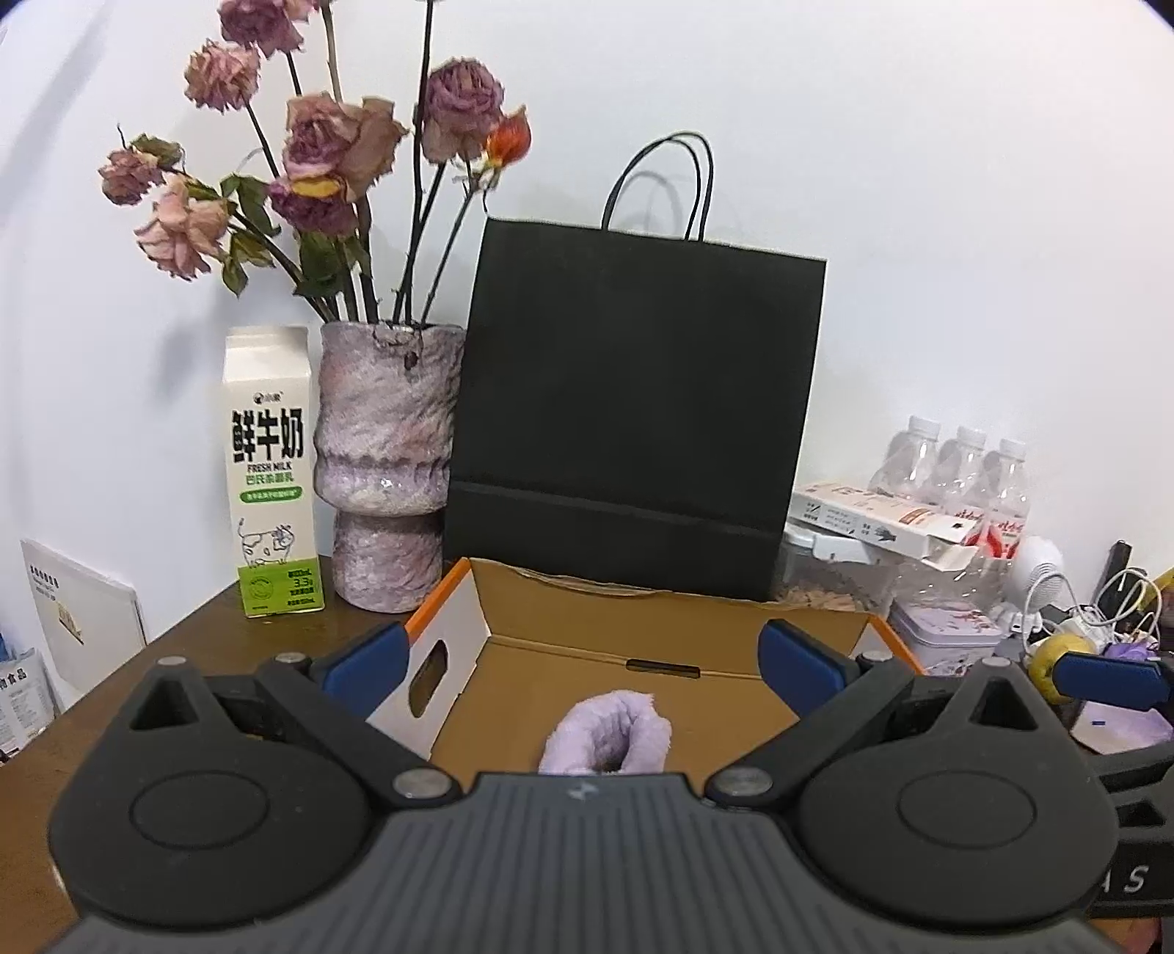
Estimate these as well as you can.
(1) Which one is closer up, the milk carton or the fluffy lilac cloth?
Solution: The fluffy lilac cloth
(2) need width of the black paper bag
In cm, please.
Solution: Approximately 24.6 cm
